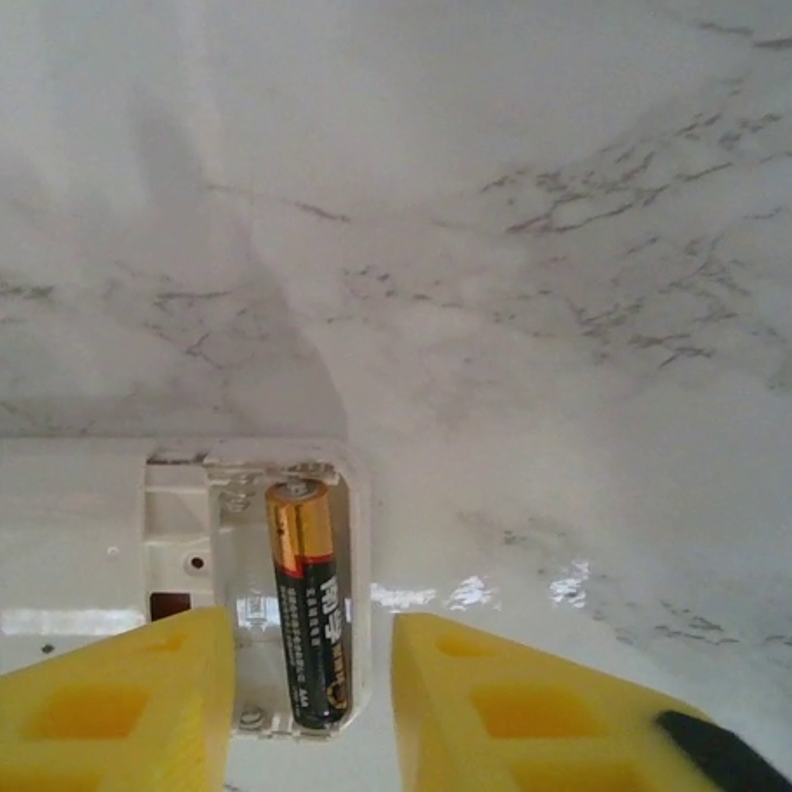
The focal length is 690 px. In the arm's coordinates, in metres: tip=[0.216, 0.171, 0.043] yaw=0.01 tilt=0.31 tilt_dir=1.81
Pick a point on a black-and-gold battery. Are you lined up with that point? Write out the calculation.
Black-and-gold battery: at (312, 608)
Going straight down, the gripper lands at: (322, 590)
Error right in the picture ≈ -0.002 m
Error up in the picture ≈ -0.003 m
Picture right, in the arm's axes = (cos(yaw), sin(yaw)) = (cos(0.01), sin(0.01)) = (1.000, 0.010)
Picture up, in the arm's axes = (-sin(yaw), cos(yaw)) = (-0.010, 1.000)
Move = error right * picture right + error up * picture up = -0.002 * (1.000, 0.010) + (-0.003) * (-0.010, 1.000) = (-0.002, -0.003) m
Target = tip + move = (0.216, 0.171) + (-0.002, -0.003) = (0.214, 0.168) m
Length of the move = sqrt((-0.002)^2 + (-0.003)^2) = 0.004 m
Lined up (within 0.02 m)? 0.004 < 0.02, so yes
